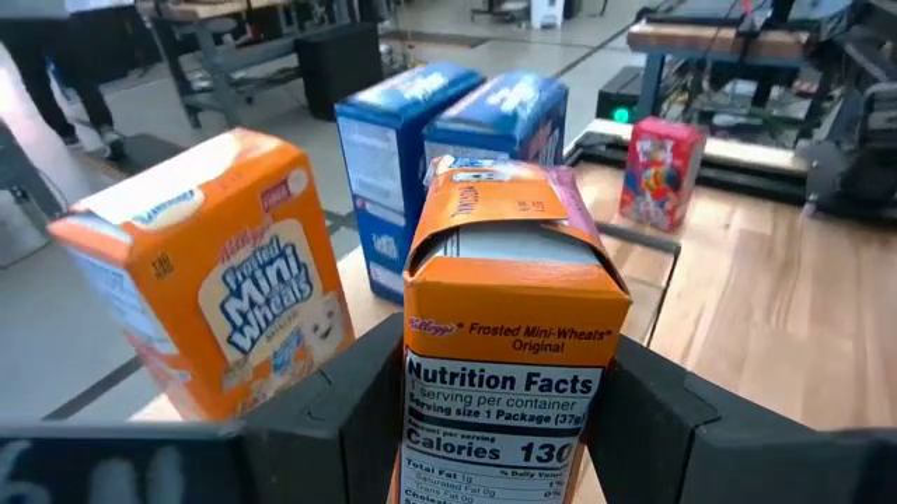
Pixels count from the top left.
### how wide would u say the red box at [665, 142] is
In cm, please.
8.1

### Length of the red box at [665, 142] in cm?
12.7

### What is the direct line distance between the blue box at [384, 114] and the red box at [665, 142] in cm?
43.7

